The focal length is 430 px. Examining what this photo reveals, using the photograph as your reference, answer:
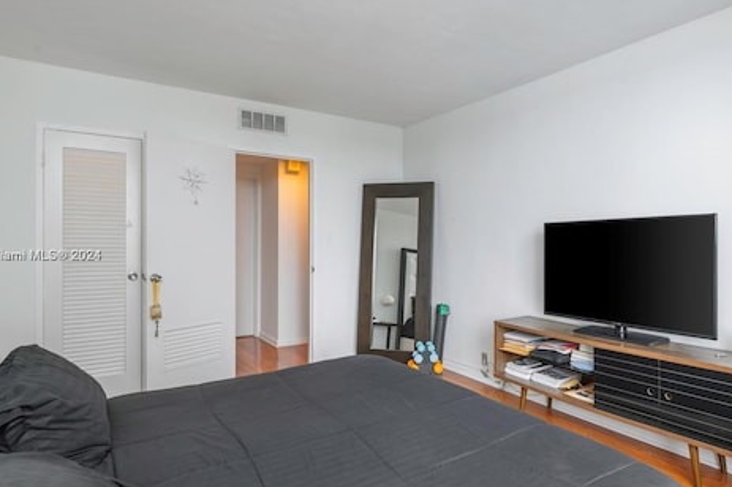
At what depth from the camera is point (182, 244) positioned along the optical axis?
3.71m

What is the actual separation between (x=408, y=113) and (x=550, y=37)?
6.20 ft

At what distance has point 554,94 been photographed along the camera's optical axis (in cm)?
325

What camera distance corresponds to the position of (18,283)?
10.8 feet

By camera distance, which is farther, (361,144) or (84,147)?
(361,144)

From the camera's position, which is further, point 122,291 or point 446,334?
point 446,334

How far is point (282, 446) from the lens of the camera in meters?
1.43

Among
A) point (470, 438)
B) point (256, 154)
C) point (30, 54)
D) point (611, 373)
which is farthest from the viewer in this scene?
point (256, 154)

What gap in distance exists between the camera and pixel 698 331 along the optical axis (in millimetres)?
2198

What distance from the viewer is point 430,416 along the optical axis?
163 cm

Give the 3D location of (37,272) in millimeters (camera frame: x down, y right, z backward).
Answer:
(218, -2343, -3341)

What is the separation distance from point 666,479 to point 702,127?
2.13 meters

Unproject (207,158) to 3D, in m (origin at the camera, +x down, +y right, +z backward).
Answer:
(-0.71, -1.32, -3.84)

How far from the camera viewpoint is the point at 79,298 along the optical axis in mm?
3471

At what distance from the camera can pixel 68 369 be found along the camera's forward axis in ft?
5.25

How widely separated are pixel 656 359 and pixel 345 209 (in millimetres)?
3201

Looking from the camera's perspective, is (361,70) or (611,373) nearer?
(611,373)

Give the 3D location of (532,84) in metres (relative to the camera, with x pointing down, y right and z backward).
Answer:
(-1.29, 1.37, -3.44)

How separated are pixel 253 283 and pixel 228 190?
8.42 ft

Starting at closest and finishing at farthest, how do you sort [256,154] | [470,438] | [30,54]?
[470,438], [30,54], [256,154]

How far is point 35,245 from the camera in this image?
3344 mm

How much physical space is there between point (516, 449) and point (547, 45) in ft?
8.39

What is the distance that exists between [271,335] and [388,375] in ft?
12.9
